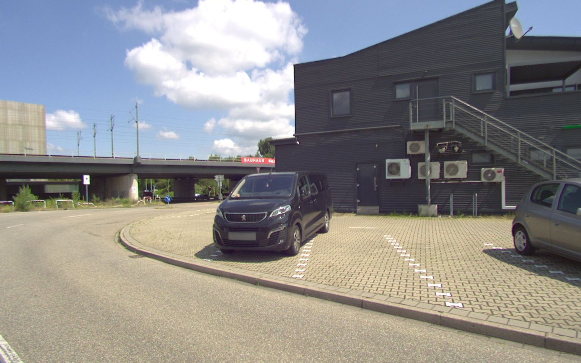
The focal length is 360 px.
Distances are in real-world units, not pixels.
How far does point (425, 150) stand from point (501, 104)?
3380 millimetres

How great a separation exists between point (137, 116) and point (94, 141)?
67.9ft

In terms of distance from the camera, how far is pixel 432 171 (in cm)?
1532

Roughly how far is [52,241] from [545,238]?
44.1 feet

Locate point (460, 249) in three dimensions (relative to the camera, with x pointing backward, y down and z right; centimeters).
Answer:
(-783, 144, 371)

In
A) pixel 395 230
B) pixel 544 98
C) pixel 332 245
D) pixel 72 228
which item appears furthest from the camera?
pixel 72 228

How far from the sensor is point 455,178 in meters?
15.5

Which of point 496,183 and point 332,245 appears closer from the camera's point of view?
point 332,245

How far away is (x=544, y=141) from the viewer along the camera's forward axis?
14.3m

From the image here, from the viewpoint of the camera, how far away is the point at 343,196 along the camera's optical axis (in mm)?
17108

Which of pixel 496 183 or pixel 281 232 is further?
pixel 496 183

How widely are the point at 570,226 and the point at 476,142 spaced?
32.1 feet

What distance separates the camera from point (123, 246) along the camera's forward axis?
10.5 m

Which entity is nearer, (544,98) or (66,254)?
(66,254)

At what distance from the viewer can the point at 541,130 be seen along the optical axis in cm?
1444

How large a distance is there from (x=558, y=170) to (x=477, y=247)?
778 cm

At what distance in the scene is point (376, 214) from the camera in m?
15.6

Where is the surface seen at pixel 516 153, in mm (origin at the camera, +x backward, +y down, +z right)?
(-13522, -997, 8437)

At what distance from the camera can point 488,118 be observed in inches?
586

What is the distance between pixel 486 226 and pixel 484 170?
4.17 m

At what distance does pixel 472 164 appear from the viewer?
599 inches

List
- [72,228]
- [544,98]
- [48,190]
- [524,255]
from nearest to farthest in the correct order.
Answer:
[524,255] → [544,98] → [72,228] → [48,190]

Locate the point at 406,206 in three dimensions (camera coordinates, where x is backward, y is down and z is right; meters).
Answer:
(-16.10, 1.11, 5.23)
